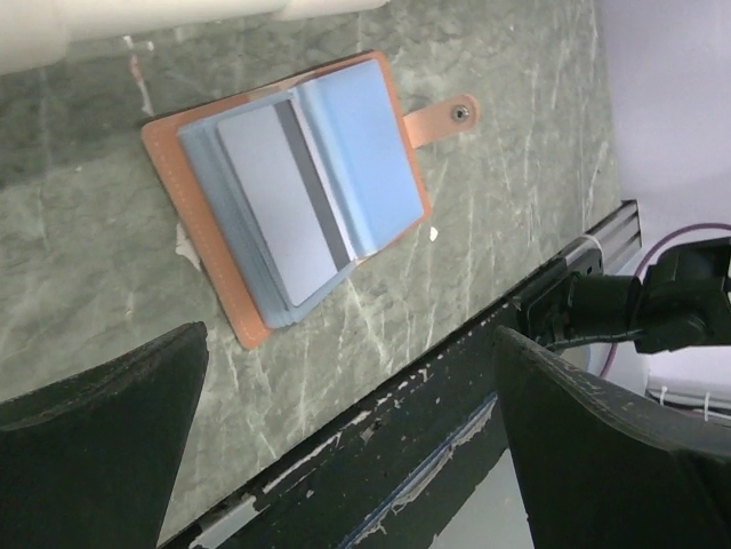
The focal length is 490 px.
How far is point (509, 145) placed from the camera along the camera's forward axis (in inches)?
16.48

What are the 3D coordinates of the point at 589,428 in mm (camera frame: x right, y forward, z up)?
(39, 84, -27)

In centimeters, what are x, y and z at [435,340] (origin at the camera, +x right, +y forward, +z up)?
(4.9, 34.0, -4.5)

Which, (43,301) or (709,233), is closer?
(43,301)

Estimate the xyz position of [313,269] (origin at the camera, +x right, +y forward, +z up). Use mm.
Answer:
(-25, 236, 2)

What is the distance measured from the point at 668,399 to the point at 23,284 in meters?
0.81

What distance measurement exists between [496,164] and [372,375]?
21.1 cm

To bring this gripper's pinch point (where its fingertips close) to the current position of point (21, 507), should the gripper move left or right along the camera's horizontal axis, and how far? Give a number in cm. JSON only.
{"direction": "left", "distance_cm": 4.5}

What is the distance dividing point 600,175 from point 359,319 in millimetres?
439

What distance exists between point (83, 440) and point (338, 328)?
0.19 m

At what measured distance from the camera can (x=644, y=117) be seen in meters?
0.65

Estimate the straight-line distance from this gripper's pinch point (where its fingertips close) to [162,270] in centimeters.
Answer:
9.6

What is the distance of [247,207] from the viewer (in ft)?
0.68

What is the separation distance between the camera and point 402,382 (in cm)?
31.5

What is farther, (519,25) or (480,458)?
(519,25)

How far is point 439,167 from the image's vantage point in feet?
1.13

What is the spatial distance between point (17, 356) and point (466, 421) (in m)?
0.29

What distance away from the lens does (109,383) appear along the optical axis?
3.79 inches

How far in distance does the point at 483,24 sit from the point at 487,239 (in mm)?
170

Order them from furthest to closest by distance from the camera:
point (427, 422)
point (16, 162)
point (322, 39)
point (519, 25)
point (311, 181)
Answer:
point (519, 25) → point (427, 422) → point (322, 39) → point (311, 181) → point (16, 162)

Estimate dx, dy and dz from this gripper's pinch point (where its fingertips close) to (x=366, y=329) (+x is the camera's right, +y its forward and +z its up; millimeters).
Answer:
(5, 140, -14)

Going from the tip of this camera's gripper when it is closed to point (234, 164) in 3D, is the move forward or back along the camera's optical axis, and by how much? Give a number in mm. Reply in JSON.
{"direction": "forward", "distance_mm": 54}

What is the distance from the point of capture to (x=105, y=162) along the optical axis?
186 mm

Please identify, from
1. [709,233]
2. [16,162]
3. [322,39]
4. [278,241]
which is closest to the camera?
[16,162]

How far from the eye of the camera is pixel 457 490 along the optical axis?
0.35 m

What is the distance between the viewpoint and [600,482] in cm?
8.0

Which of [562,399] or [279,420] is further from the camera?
[279,420]
